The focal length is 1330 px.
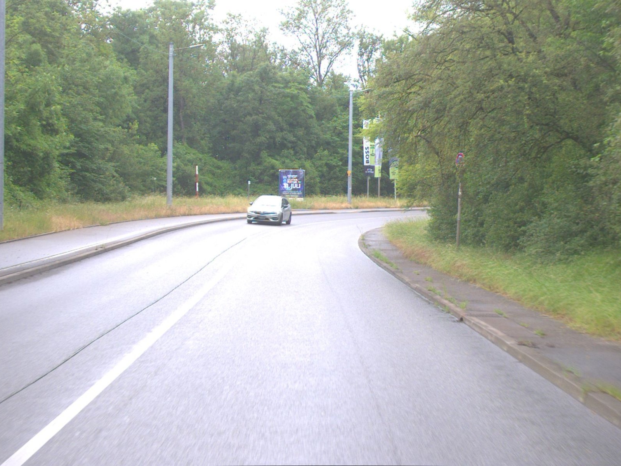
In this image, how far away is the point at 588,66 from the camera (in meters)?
29.9

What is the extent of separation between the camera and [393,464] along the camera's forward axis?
8058 mm

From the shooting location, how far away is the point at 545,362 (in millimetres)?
12902

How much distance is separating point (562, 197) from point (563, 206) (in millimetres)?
210

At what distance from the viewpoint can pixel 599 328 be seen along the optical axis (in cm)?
1621

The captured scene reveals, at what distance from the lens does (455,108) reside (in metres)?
35.2

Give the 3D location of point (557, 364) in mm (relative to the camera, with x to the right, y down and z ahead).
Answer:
(2372, 1253, 12771)

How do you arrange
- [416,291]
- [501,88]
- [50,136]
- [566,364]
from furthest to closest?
[50,136]
[501,88]
[416,291]
[566,364]

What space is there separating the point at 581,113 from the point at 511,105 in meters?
1.56

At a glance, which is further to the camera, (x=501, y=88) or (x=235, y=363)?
(x=501, y=88)

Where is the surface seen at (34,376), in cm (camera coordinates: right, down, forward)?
(-246, 127, 1192)

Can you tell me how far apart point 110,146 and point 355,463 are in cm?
5967

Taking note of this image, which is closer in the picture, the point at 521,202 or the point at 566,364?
the point at 566,364

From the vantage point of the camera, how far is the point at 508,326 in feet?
55.7

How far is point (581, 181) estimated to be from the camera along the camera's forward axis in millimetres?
33466

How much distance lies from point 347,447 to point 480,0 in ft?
89.7

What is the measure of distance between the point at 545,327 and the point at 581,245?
12874mm

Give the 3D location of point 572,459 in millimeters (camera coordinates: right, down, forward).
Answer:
(1628, 1397, 8250)

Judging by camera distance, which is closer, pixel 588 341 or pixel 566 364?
pixel 566 364

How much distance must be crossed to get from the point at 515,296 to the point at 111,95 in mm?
44409

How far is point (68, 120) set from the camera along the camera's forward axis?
5660cm

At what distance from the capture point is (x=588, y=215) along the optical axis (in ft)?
99.2

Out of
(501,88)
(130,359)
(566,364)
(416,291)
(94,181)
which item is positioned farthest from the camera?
(94,181)
